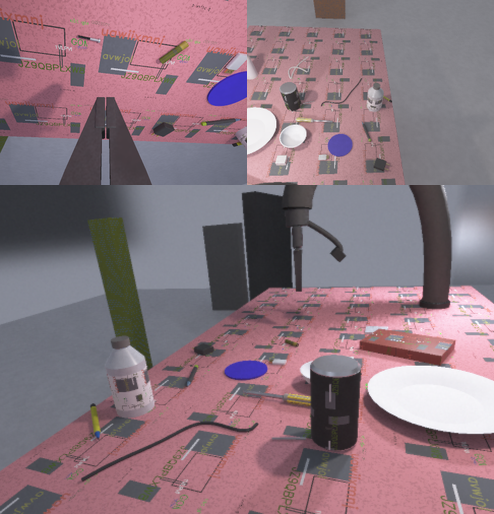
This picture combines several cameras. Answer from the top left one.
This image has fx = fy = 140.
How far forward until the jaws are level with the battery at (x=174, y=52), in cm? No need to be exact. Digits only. 12
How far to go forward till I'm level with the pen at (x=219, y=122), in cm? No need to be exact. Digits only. 12
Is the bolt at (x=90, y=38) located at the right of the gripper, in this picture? no
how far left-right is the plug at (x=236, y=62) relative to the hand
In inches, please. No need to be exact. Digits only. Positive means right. 9
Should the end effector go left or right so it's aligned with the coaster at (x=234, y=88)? right
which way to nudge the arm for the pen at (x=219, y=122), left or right right
